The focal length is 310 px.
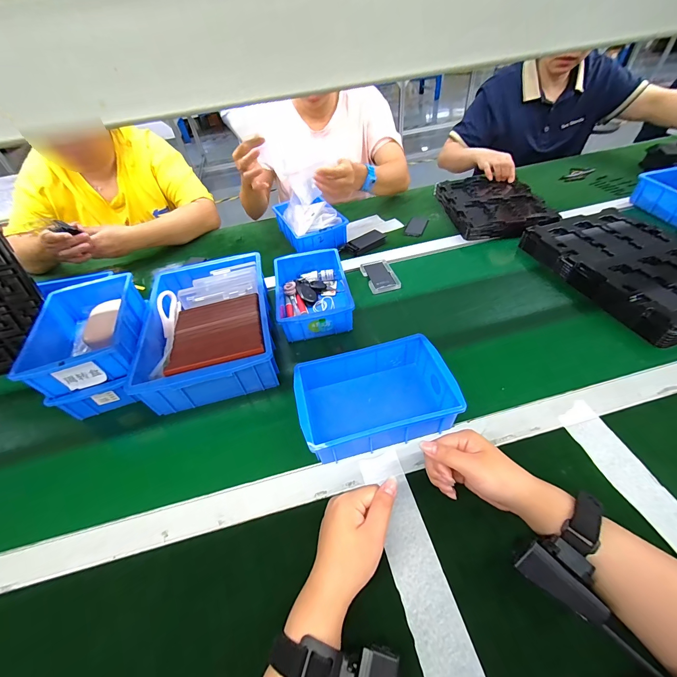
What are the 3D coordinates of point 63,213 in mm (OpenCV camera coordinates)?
(-764, -348, 862)

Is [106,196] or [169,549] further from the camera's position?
[106,196]

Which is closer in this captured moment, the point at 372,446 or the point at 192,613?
the point at 192,613

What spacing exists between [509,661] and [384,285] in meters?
0.544

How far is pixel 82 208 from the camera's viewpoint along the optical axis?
86.3 cm

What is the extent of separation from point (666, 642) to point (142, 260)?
3.526 feet

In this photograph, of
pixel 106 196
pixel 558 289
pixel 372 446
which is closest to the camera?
pixel 372 446

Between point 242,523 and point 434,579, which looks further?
point 242,523

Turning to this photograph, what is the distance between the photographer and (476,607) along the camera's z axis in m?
0.303

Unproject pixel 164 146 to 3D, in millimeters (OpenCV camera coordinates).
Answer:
(-500, -550, 888)

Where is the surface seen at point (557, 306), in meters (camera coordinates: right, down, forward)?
(0.406, -0.059, 0.574)

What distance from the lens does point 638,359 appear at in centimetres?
53.0

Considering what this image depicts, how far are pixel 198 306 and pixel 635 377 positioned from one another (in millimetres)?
685

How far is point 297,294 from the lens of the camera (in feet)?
2.059

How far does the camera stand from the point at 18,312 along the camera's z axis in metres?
0.540

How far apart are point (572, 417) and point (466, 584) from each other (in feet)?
0.855

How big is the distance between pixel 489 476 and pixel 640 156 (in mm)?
1245

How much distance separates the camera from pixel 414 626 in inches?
11.63

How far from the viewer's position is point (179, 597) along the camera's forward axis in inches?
12.32

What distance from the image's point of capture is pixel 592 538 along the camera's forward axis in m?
0.282

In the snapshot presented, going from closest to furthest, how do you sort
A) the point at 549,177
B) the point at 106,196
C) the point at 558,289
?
the point at 558,289, the point at 106,196, the point at 549,177

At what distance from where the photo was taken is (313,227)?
0.725m

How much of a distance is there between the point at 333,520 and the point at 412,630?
12.6 cm
